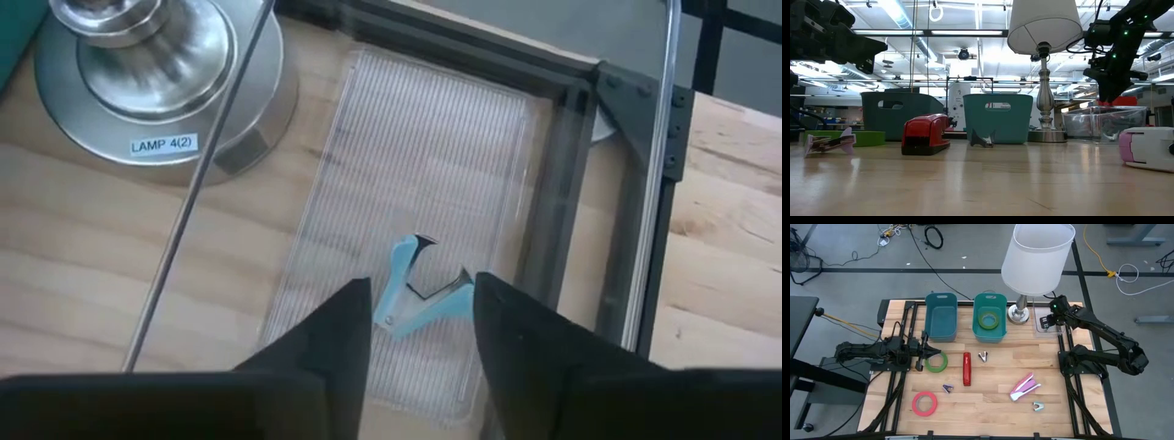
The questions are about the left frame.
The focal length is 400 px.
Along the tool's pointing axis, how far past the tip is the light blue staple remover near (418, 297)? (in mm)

97 millimeters

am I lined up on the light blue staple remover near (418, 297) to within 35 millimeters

no

